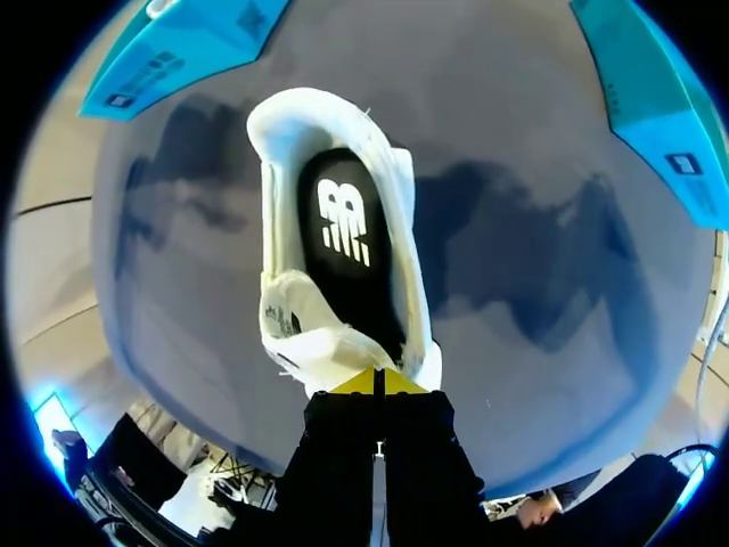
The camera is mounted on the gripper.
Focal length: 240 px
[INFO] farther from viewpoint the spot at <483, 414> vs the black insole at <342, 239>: spot at <483, 414>
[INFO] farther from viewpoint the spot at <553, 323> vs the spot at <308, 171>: spot at <553, 323>
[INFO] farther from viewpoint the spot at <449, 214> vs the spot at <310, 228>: spot at <449, 214>
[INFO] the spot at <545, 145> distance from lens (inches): 6.2
